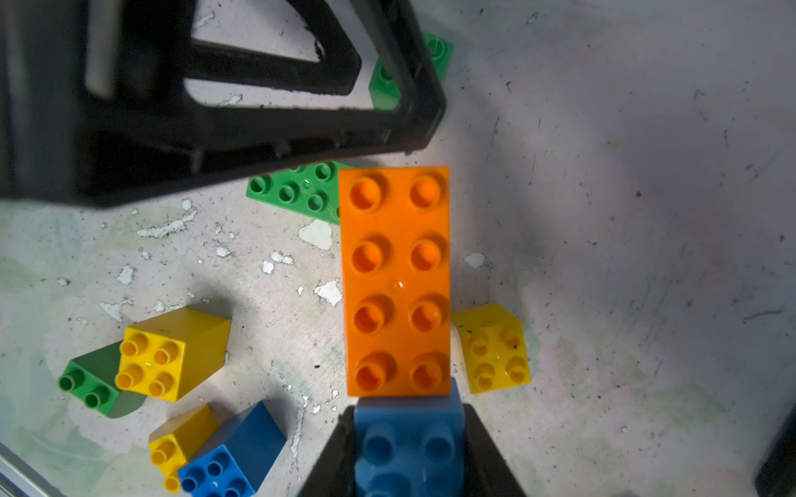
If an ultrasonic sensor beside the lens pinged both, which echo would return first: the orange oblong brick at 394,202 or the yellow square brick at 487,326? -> the orange oblong brick
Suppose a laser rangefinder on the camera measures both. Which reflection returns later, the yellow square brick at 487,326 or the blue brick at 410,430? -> the yellow square brick
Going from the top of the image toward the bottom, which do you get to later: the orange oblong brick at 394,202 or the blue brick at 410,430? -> the blue brick
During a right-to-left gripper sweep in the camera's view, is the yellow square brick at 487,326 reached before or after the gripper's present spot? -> before
